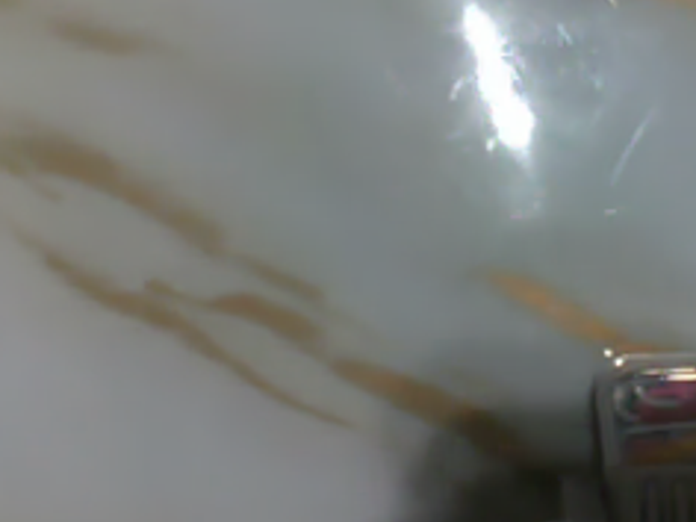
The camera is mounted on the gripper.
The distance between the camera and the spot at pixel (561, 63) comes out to 225mm.
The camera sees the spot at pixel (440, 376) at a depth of 228mm.
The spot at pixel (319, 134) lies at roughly 230mm from the camera.
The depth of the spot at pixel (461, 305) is 227mm.
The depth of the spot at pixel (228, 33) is 232mm.
